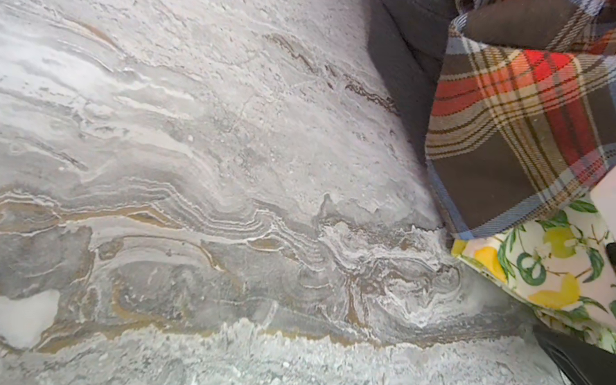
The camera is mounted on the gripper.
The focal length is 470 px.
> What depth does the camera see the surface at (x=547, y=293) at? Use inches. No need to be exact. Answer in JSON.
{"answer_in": 10}
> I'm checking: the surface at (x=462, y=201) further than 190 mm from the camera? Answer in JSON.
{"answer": true}
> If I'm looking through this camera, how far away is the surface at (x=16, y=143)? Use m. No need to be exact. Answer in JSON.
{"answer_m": 0.19}
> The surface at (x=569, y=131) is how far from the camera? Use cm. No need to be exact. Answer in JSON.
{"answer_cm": 23}
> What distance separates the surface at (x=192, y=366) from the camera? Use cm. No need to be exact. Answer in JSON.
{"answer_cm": 19}
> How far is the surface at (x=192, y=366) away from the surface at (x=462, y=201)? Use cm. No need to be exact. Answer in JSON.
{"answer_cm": 15}
